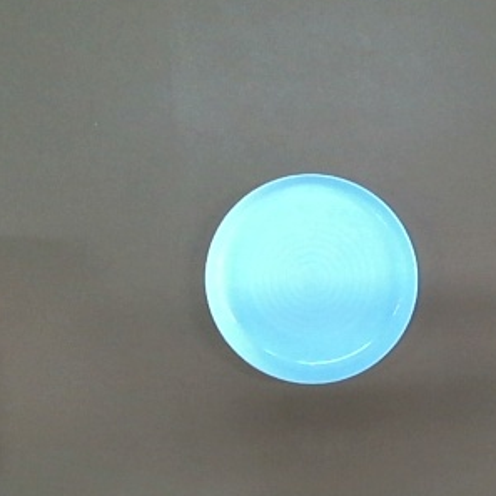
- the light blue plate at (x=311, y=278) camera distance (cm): 57.5
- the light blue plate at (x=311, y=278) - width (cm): 18.6
